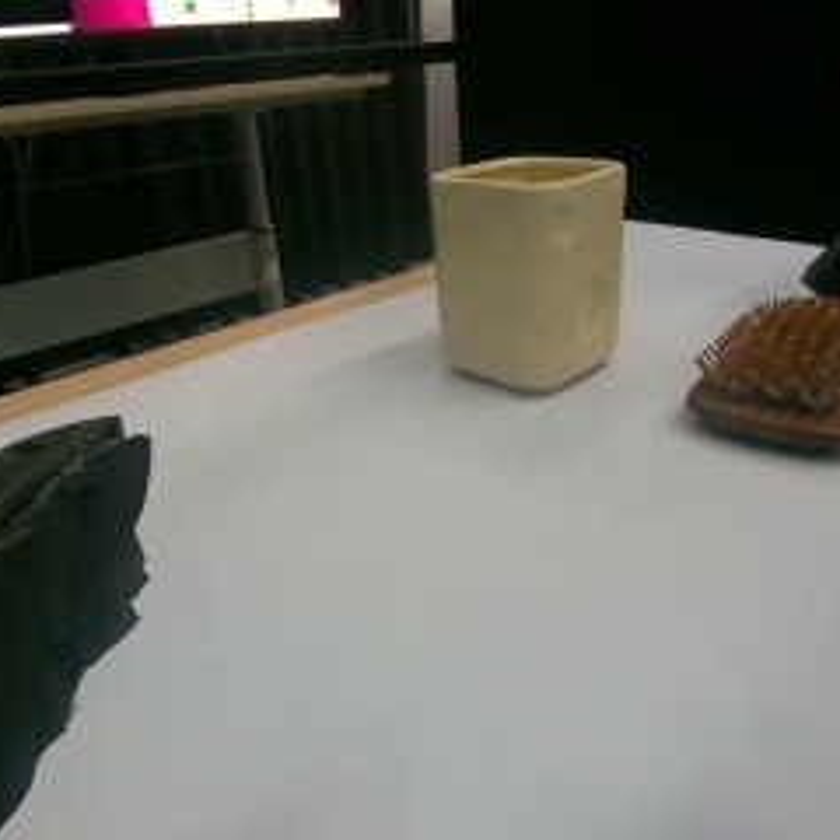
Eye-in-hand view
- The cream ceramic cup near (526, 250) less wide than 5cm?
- no
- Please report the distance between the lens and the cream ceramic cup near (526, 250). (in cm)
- Roughly 36.5cm from the viewpoint.
